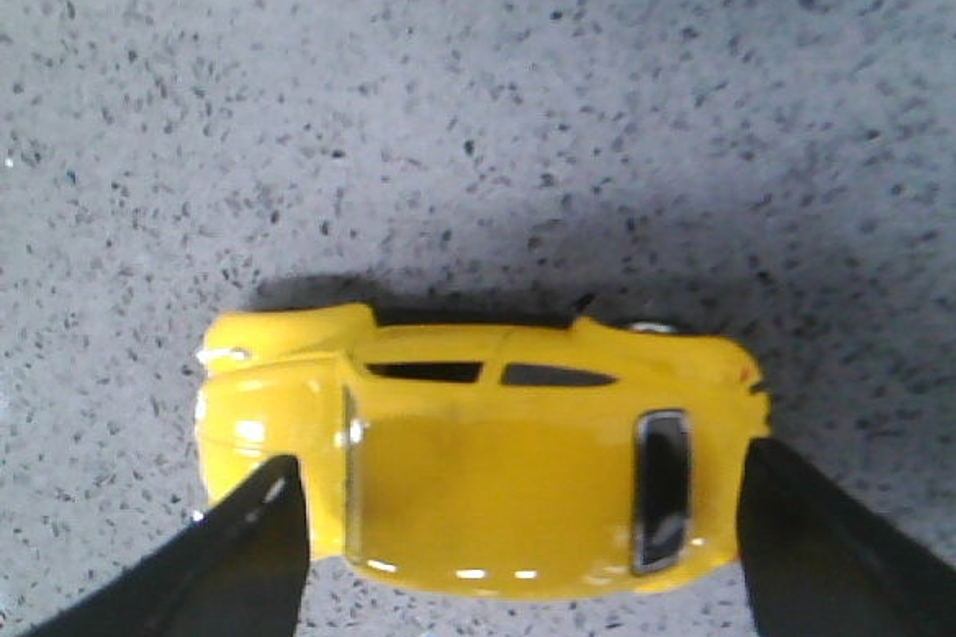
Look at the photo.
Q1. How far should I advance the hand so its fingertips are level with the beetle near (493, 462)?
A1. about 0.9 cm

